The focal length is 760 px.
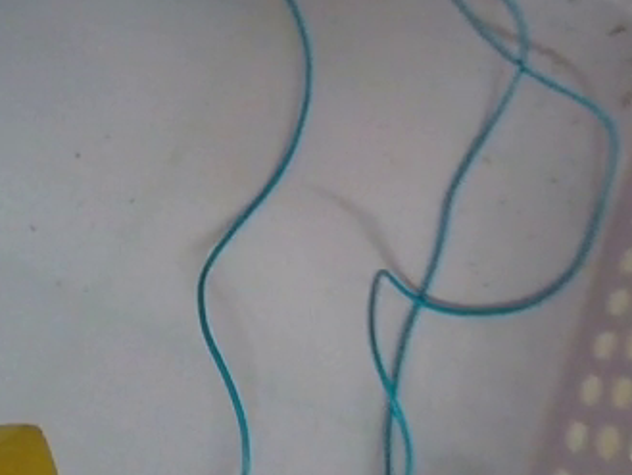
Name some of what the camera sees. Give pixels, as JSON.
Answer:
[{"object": "blue cable", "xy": [417, 297]}]

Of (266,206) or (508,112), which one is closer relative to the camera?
(266,206)

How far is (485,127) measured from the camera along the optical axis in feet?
0.820

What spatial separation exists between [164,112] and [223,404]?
0.086 metres

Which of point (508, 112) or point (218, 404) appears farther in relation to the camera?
point (508, 112)

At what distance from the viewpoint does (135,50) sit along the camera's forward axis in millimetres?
229

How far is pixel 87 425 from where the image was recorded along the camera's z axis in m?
0.212

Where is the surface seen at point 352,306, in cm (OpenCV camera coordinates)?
(1.1, 2.1, 23.2)

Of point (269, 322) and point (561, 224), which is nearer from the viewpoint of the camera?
point (269, 322)

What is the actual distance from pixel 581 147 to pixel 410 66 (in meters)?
0.067

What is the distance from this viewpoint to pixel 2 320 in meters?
0.212

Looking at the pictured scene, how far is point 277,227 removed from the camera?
0.230 metres

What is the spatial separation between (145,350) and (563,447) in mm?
122

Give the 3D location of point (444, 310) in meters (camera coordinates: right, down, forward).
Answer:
(0.040, 0.023, 0.236)

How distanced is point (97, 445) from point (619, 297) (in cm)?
15.6

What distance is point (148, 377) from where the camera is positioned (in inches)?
8.56

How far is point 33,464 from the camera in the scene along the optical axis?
0.098 meters

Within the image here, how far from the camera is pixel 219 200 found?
22.8 centimetres
